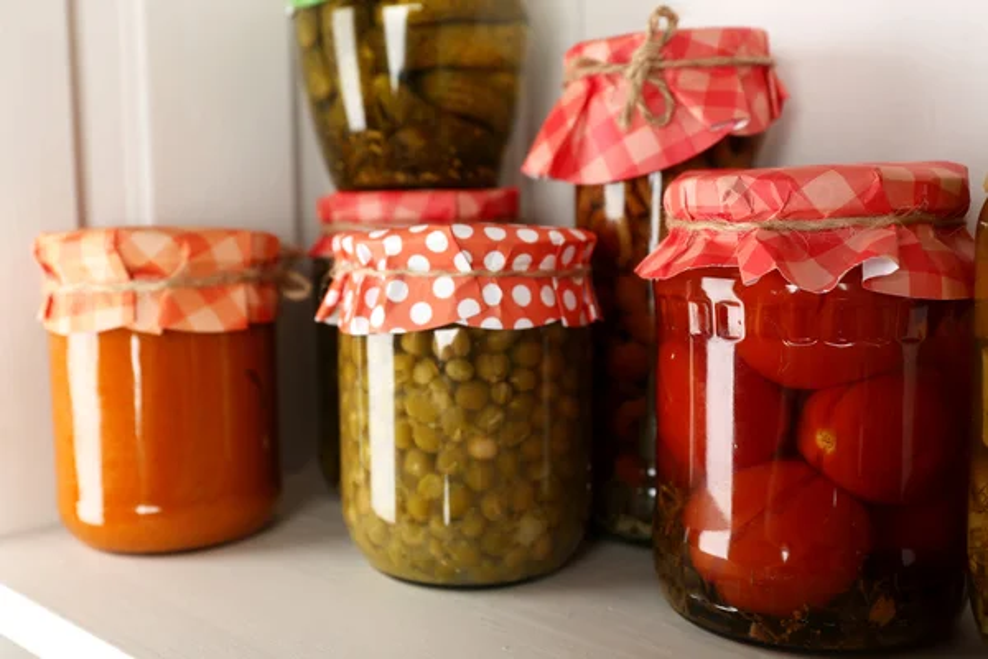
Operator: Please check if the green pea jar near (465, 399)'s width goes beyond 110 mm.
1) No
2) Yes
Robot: 1
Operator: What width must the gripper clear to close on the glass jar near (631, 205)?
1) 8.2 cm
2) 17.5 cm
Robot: 1
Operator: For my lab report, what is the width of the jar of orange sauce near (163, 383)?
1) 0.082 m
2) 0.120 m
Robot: 1
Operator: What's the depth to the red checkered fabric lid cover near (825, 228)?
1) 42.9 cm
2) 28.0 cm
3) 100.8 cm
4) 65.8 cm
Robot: 1
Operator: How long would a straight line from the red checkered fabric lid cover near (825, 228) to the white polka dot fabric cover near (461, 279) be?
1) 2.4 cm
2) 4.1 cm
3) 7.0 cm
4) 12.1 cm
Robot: 4
